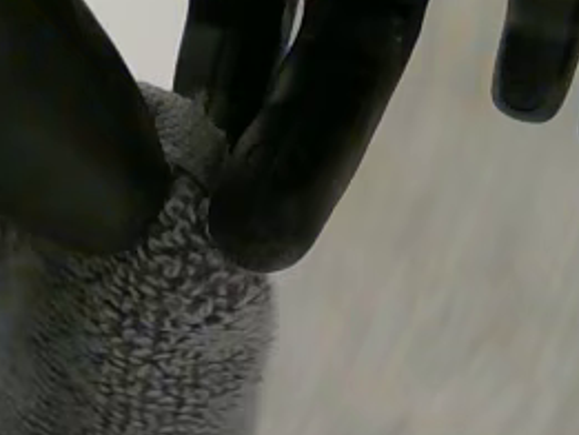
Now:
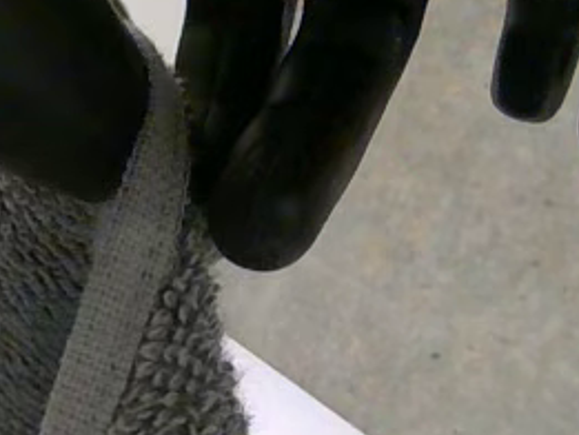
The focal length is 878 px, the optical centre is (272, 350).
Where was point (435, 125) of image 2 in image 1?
[385, 195]
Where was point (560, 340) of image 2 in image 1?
[516, 416]
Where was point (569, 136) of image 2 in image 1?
[516, 203]
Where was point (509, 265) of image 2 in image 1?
[462, 338]
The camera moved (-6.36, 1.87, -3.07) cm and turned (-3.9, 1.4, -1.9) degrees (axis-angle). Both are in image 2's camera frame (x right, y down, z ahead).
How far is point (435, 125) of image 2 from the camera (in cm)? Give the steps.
Match in image 1: (385, 195)
Lens distortion: small
Without the rotation = (385, 195) rotated by (3.9, -1.4, 1.9) degrees = (371, 137)
Parallax in x = 371 - 435 = -64 px
Pixels from centre = 371 - 272 = 99 px
Depth = (focal length · move right - pixels from centre · move ahead) / parallax = (878 · (-6.36) - 99 · (-3.07)) / (-64) = (-5584.08 - (-303.93)) / (-64) = -5280.15 / (-64) = 82.5 cm
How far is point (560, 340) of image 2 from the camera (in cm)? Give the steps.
Match in image 1: (516, 416)
Lens distortion: small
Without the rotation = (516, 416) rotated by (3.9, -1.4, 1.9) degrees = (491, 364)
Parallax in x = 491 - 560 = -69 px
Pixels from centre = 491 - 272 = 219 px
Depth = (focal length · move right - pixels from centre · move ahead) / parallax = (878 · (-6.36) - 219 · (-3.07)) / (-69) = (-5584.08 - (-672.33)) / (-69) = -4911.75 / (-69) = 71.2 cm
